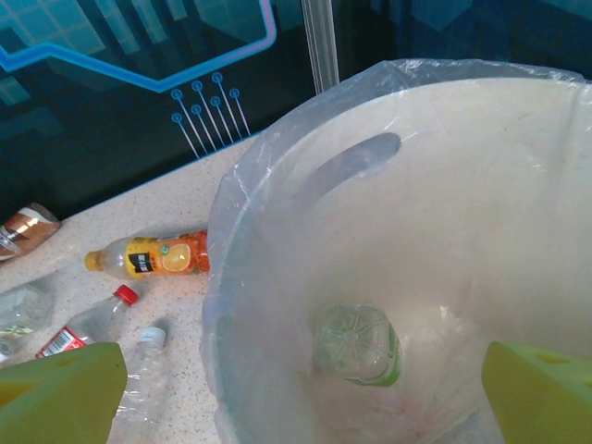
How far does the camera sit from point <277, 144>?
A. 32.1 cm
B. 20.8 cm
B
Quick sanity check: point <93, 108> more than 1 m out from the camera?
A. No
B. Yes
A
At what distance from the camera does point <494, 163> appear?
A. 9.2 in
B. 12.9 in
A
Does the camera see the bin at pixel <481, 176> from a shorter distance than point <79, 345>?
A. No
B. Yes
B
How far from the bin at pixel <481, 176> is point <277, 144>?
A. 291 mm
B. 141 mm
B
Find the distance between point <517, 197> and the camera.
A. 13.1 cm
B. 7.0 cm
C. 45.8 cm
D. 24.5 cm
D
